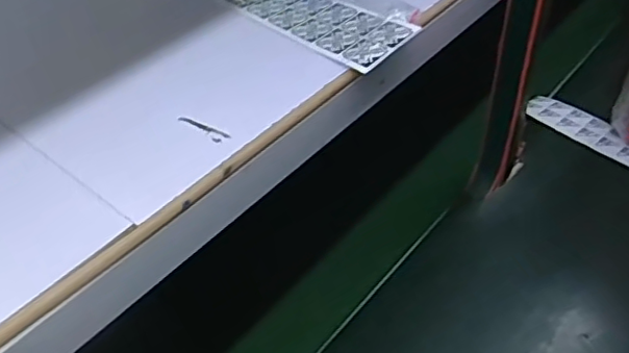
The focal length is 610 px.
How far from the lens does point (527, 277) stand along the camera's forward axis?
3.084 ft

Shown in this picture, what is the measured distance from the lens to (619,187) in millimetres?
1097

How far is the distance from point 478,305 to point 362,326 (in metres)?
0.19

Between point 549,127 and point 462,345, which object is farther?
point 549,127

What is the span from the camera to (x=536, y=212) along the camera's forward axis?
1.06 metres

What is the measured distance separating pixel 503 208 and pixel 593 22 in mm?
548

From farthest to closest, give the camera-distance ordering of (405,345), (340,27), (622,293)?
1. (622,293)
2. (405,345)
3. (340,27)

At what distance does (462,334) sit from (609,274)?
0.35 m

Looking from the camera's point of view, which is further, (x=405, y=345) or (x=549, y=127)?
(x=549, y=127)

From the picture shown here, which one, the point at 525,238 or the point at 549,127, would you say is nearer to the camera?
the point at 525,238

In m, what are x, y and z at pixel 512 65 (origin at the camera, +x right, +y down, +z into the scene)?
(0.289, -0.163, 0.887)

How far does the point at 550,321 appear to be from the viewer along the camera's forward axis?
870 millimetres

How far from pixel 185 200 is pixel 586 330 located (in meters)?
0.63

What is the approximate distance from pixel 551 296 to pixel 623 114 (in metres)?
0.41

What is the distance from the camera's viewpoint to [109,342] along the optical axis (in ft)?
2.80

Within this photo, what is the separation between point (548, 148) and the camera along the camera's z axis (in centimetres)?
112.1

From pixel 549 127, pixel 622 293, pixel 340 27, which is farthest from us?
pixel 549 127

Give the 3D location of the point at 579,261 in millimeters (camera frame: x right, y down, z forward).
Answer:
(435, 139, 1028)

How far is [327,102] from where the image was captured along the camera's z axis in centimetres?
55.7

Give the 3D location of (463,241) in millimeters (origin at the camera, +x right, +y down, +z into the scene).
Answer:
(228, 97, 950)

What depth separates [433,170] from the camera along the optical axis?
0.95m

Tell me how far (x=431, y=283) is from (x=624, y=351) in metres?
0.26

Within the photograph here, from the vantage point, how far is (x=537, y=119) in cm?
118.7
